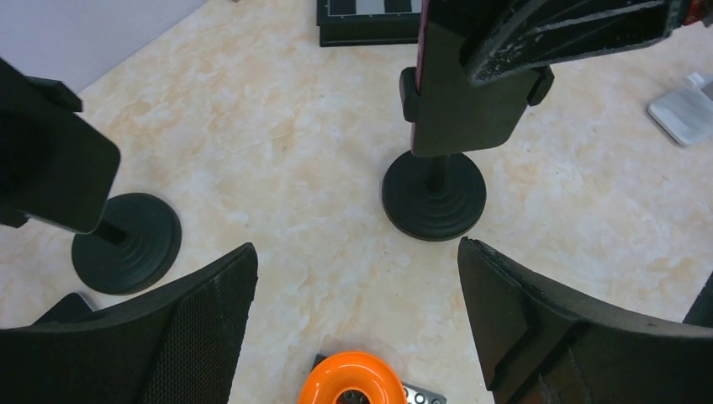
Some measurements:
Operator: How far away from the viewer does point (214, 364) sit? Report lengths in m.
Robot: 0.102 m from the camera.
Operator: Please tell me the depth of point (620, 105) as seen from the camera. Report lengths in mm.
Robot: The depth is 449 mm.
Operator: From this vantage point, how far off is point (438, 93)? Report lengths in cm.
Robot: Estimated at 20.6 cm.
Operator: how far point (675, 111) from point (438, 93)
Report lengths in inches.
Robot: That's roughly 16.1 in.
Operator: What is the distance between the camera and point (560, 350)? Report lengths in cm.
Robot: Close to 7.8 cm.
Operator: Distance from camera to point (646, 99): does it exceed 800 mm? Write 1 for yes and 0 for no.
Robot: 0
